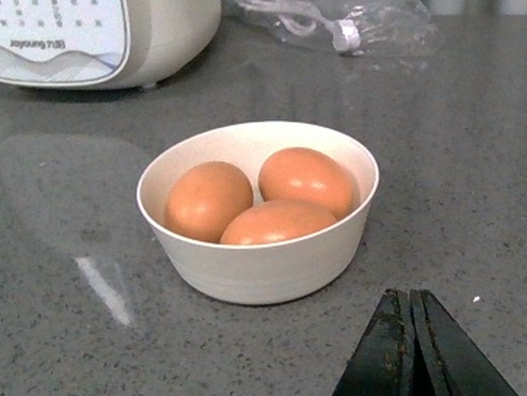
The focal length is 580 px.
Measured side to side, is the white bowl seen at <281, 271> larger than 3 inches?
yes

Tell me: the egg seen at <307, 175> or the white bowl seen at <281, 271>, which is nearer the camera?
the white bowl

